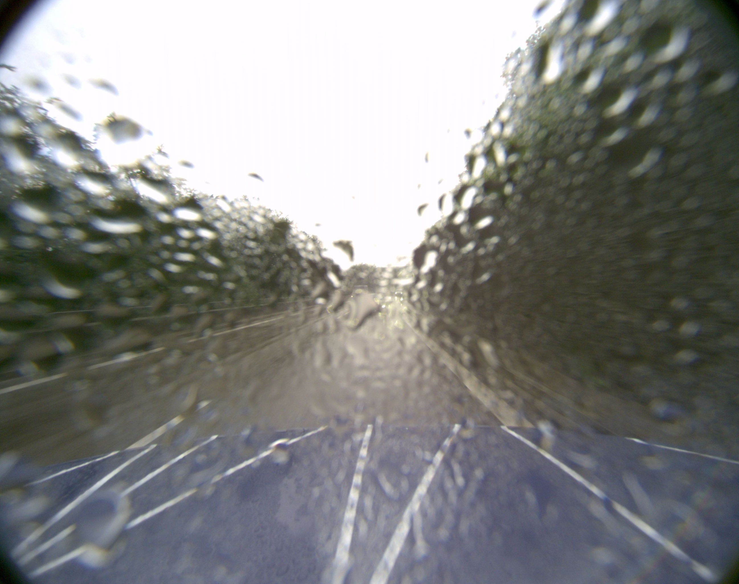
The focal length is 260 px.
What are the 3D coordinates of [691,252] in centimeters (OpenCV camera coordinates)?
(345, -42, 277)

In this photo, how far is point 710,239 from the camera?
261cm

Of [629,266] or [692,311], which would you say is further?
[629,266]

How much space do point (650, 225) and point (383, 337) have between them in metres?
6.95

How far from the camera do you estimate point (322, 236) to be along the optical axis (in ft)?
217

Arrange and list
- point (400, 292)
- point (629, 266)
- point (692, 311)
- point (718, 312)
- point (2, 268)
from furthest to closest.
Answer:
point (400, 292) → point (2, 268) → point (629, 266) → point (692, 311) → point (718, 312)

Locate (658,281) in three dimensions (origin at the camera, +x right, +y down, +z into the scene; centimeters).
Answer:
(336, -12, 301)

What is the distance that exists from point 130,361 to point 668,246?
1086cm

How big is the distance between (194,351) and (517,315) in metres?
9.10

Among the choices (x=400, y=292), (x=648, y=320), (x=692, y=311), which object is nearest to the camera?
(x=692, y=311)

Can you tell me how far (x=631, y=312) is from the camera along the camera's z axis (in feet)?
10.6

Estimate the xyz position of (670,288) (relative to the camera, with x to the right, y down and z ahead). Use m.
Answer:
(3.35, -0.03, 2.88)

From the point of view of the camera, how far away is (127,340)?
8358 mm

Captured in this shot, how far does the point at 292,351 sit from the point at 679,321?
745cm

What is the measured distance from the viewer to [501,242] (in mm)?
7596

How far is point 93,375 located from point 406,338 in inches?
318

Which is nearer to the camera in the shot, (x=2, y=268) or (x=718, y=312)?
(x=718, y=312)

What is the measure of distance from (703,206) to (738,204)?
369 millimetres

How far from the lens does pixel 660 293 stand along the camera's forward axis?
295 centimetres

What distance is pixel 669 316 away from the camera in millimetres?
2844

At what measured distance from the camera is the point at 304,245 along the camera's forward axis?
52681 mm

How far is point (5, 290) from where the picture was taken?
1153 centimetres
